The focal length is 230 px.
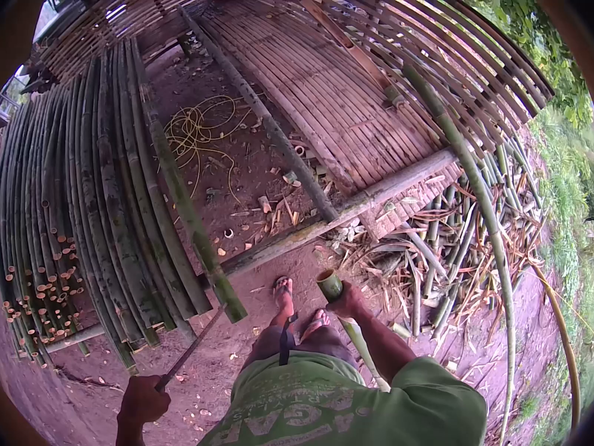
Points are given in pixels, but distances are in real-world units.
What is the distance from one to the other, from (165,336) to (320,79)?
1.61 m

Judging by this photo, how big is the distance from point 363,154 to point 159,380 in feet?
2.79

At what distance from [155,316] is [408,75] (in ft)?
3.90

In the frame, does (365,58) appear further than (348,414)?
Yes

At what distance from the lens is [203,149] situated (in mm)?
1392

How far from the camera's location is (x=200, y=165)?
136.7cm

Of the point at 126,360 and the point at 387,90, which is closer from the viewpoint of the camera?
the point at 126,360

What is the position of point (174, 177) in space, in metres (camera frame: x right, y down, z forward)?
(-0.411, -0.154, 0.683)

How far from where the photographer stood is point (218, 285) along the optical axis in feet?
2.04

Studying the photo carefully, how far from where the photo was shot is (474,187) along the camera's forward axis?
0.66 m

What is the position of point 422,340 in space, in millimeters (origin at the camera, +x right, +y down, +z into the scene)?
(817, 746, 1165)

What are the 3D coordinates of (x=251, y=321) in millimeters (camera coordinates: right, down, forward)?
(-258, 563, 1209)

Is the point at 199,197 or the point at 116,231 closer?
the point at 116,231

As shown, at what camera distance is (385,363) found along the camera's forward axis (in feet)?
1.30

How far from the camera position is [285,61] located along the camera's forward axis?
853mm

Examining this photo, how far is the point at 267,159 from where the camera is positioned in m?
1.36

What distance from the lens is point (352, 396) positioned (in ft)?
0.74

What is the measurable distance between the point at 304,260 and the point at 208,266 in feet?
2.35

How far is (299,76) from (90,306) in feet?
6.52

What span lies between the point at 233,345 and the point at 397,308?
100.0 cm

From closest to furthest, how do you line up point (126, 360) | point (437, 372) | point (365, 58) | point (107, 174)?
point (437, 372), point (126, 360), point (107, 174), point (365, 58)

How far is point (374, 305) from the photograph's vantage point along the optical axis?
1.23 m

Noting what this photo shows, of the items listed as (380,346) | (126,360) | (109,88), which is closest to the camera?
(380,346)
